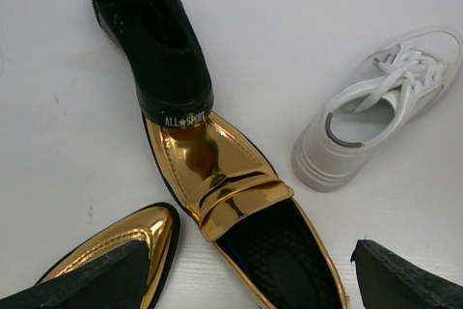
If the photo were cut vertically halfway between the black shoe at 140,13 and the white sneaker, would the black shoe at 140,13 be on the right or left piece?
left

From the camera's own point of view, is the white sneaker toward its left or right?
right

With a left-right mirroring error, which side of the gripper would the black shoe at 140,13 show up on in the camera image, left or right?
right

To hide the shiny gold pointed shoe at 152,225, which half of the photo should you cover, the left or right?
left

A stop to keep the shiny gold pointed shoe at 152,225 from being shoved away by the gripper should go on which side of the shiny gold pointed shoe at 152,225, left or right, in the camera's view?
left

